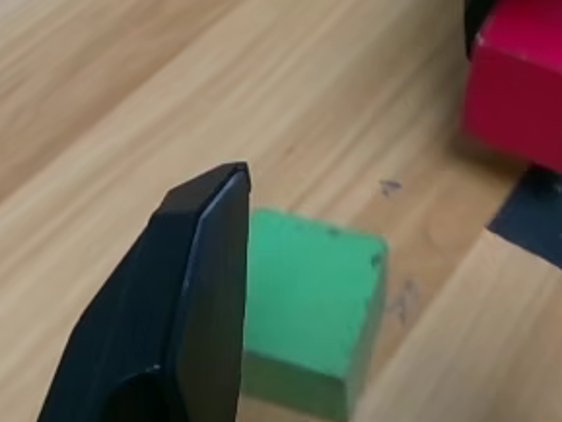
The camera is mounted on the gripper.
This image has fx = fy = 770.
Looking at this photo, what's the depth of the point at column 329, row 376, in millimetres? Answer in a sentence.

The distance between the lens and the point at column 329, row 376 is 191 mm.

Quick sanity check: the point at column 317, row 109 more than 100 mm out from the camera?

Yes

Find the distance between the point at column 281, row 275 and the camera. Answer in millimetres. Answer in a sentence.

The point at column 281, row 275 lies at roughly 204 mm from the camera.

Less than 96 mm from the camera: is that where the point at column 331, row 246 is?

No

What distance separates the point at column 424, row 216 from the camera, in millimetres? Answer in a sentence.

The distance between the lens and the point at column 424, row 216 is 250 mm.

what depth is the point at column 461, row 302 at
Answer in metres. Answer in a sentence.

The z-distance from the camera to the point at column 461, row 302 is 0.234 m.

